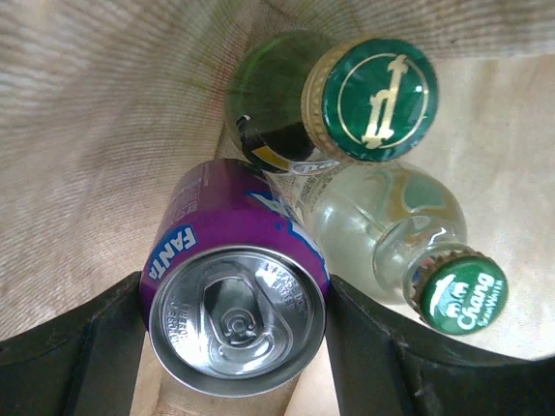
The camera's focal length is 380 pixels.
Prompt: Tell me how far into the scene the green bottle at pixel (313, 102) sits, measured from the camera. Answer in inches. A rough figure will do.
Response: ~3 inches

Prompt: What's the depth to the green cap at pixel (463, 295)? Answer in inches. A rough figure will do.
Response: ~4 inches

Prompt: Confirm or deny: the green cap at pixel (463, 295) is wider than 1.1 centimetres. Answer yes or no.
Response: yes

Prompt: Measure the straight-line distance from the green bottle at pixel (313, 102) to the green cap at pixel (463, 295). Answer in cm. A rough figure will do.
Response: ~8 centimetres

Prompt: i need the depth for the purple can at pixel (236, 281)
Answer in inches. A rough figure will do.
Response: ~5 inches

